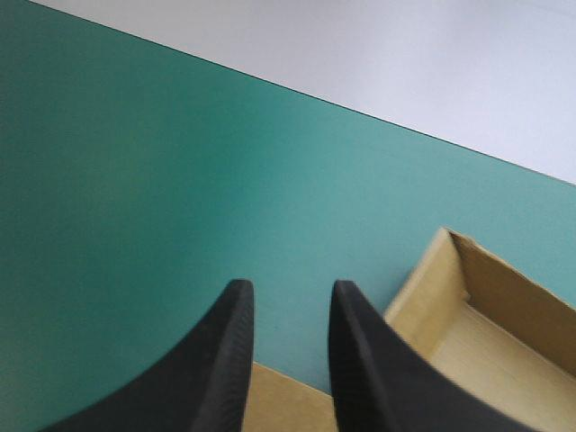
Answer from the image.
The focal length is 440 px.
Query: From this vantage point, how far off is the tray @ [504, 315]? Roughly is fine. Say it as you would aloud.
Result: Forty-six centimetres
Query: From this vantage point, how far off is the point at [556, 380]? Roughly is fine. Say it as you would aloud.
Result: Forty-six centimetres
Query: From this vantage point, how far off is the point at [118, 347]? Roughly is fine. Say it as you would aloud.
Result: Forty-six centimetres
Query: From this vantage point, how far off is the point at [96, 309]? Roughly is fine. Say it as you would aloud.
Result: Forty-eight centimetres
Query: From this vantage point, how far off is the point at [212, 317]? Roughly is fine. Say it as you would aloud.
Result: Ten centimetres
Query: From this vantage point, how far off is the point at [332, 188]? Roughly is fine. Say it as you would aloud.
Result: Fifty-seven centimetres
